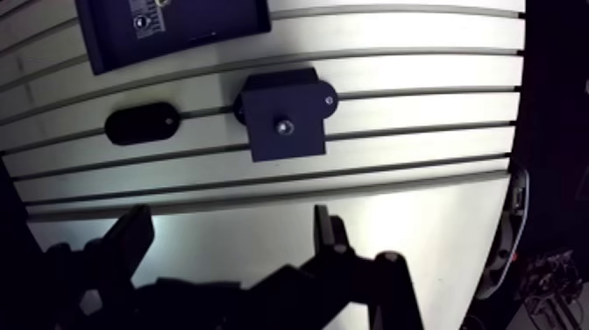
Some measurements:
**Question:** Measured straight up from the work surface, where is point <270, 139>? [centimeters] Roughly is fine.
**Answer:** 7 cm

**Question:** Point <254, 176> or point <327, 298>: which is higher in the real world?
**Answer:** point <327, 298>

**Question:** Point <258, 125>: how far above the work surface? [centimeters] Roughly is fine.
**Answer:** 7 cm

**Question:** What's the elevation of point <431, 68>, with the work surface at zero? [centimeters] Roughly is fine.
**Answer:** 0 cm

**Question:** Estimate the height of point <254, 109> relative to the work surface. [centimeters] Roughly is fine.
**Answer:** 7 cm

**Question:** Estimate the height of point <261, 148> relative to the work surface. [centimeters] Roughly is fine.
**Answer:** 7 cm

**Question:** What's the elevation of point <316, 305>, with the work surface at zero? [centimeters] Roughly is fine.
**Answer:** 30 cm

